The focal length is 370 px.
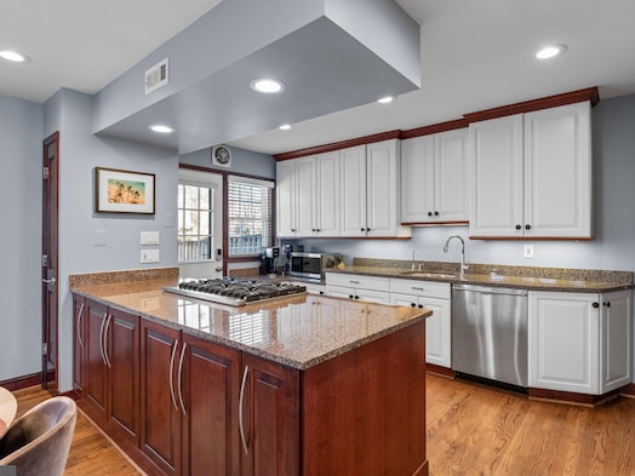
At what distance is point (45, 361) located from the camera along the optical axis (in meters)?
3.08

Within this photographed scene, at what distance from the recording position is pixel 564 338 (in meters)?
2.74

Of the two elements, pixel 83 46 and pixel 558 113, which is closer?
pixel 83 46

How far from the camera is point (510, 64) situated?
2360 millimetres

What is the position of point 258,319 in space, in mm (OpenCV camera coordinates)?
(-273, 378, 1717)

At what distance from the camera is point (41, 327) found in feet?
10.2

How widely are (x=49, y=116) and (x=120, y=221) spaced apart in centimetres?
101

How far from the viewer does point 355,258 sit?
4.61 metres

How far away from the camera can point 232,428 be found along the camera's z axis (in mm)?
1403

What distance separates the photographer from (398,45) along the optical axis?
173 cm

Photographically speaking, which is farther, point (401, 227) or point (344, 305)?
point (401, 227)

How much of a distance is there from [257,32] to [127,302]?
1618 mm

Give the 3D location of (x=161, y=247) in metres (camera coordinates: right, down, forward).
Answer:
(-1.39, 0.09, 3.30)

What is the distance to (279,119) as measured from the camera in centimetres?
250

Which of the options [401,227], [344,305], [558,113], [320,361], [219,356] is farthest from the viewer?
[401,227]

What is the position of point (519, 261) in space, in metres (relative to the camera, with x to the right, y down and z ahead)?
(1.87, 0.21, 3.39)

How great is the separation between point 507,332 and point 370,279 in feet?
4.36

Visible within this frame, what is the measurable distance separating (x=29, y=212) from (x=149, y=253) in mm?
984

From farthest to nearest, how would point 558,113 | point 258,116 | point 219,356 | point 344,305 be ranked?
1. point 558,113
2. point 258,116
3. point 344,305
4. point 219,356

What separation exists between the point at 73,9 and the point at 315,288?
3.27 m

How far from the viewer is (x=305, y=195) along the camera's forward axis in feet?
15.5

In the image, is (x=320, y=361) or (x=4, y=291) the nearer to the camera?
(x=320, y=361)

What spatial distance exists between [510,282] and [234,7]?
2.74 meters
